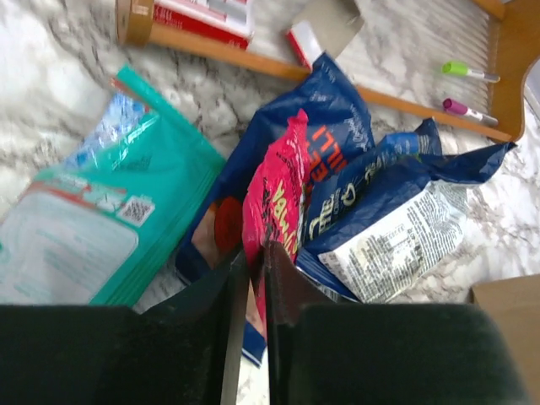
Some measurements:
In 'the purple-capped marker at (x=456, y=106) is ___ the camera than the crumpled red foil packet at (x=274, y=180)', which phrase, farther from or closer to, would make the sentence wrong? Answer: closer to
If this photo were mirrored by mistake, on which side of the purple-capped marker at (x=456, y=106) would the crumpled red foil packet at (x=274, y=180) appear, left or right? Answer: right
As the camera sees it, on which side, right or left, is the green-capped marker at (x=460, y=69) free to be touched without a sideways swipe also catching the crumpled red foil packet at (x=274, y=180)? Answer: right
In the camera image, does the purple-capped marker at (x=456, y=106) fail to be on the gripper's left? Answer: yes
